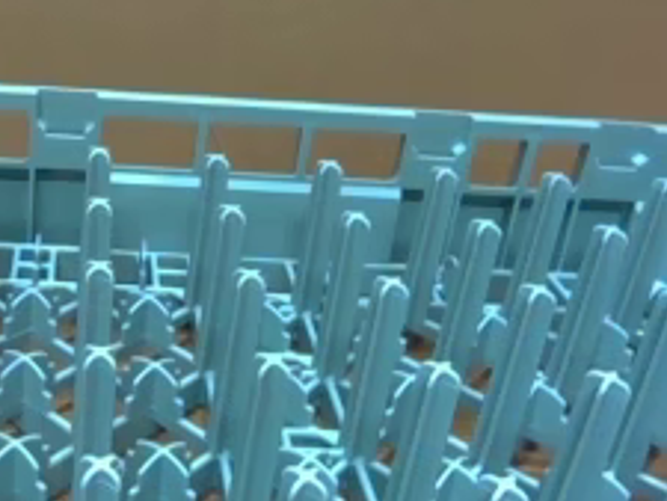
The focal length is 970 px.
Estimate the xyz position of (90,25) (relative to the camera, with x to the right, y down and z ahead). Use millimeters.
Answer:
(-142, -133, 551)

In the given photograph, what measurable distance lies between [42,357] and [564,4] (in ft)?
1.256

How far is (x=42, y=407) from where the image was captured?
35.5 centimetres

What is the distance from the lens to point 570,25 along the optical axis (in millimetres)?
607

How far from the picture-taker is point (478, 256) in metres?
0.398

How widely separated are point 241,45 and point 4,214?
192 mm

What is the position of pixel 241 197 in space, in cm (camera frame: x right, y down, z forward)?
(-4.4, -2.5, 46.0)

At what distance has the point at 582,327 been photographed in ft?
1.305

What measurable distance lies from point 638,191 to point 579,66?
149 mm

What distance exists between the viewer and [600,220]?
0.501 meters

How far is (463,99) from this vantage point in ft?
2.022

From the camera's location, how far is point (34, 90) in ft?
1.423

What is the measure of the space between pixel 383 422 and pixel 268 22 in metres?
0.286

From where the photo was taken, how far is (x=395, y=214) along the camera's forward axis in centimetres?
47.0

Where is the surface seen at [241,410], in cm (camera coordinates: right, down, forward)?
(-3.3, 5.7, 34.8)

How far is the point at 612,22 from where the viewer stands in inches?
24.05
